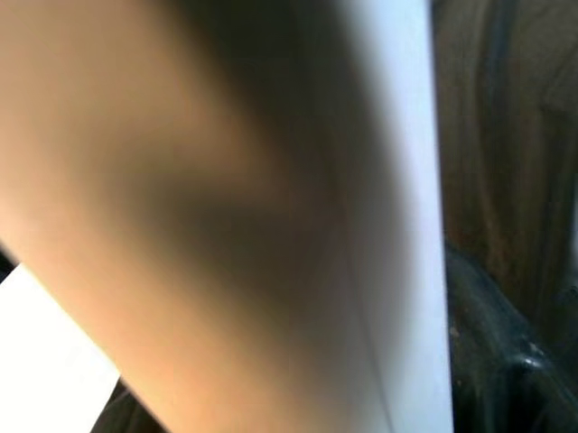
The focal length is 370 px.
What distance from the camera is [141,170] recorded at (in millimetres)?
61

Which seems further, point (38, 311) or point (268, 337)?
point (38, 311)

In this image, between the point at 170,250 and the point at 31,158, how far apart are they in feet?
0.09

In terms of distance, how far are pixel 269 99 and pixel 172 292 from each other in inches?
1.49

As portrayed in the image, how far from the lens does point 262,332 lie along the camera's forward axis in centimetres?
6.6

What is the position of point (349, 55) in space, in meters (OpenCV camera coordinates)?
(0.014, -0.035, 0.082)

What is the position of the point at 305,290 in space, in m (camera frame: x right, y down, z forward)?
(0.003, 0.015, 0.067)

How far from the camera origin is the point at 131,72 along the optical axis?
57 mm

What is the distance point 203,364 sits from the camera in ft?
0.22

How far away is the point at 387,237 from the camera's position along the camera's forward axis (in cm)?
7.8

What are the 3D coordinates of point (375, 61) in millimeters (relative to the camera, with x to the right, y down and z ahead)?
(23, -39, 97)

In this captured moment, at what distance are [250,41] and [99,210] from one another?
3.9 cm

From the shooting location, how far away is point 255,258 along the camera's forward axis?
64 millimetres

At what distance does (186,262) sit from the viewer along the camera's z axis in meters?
0.06

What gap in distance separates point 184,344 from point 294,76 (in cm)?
5.4

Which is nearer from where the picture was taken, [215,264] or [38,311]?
[215,264]

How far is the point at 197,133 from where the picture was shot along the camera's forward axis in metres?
0.06

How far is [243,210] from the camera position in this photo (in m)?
0.06

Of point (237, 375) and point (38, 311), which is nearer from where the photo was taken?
point (237, 375)

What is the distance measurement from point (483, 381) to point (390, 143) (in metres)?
0.06
